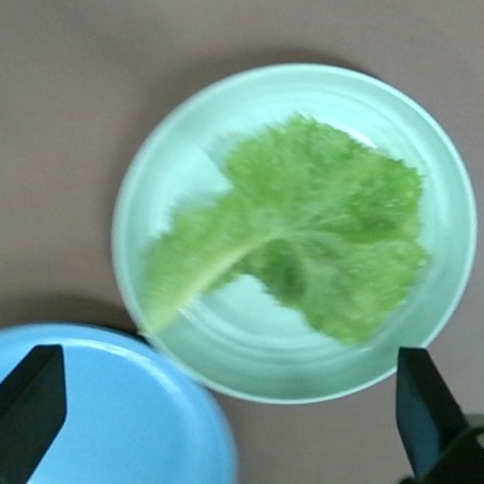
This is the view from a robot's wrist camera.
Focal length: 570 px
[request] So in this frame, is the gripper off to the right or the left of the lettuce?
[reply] left
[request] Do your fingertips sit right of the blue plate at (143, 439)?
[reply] yes
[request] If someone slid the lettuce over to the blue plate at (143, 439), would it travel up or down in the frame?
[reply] down
